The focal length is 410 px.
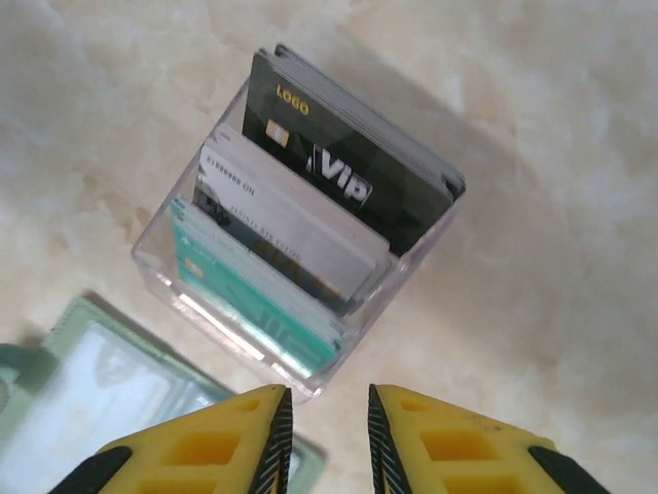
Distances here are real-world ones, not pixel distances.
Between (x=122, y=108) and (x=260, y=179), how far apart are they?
5.01 inches

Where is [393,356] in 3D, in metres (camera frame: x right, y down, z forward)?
(0.034, 0.056, 0.216)

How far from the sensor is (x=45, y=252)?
0.221m

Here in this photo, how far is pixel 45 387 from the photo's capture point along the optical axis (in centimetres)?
20.8

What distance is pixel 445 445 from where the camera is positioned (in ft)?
0.232

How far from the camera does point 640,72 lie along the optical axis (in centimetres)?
23.3

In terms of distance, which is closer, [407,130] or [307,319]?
[307,319]

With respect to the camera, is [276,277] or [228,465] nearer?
[228,465]

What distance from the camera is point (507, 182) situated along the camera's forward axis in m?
0.226

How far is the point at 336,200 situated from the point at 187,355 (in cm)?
11.8

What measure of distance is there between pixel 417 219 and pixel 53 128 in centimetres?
21.3

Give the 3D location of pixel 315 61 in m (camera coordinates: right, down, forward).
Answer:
(-0.008, -0.110, 0.234)

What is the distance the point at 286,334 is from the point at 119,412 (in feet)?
0.336

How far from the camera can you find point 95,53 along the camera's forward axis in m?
0.234

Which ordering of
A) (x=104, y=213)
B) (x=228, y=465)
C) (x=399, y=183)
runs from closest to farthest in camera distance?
(x=228, y=465), (x=399, y=183), (x=104, y=213)

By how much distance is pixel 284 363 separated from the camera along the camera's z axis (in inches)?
8.11

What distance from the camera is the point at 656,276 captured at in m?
0.221
